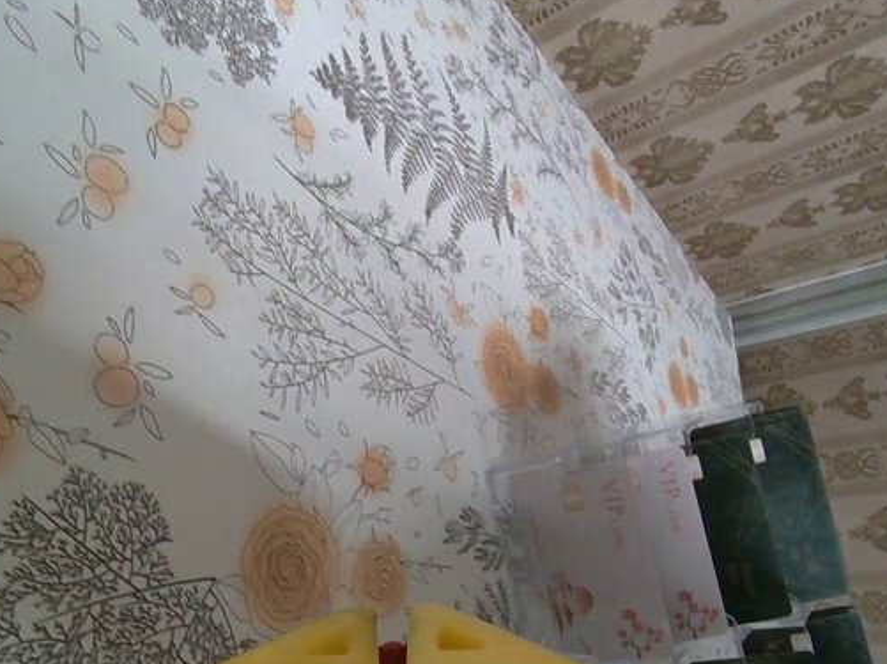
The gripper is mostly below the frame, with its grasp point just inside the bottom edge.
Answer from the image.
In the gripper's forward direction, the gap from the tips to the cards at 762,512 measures 18.7 centimetres.
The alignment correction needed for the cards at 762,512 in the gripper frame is 17.3 centimetres to the right and 11.6 centimetres down.
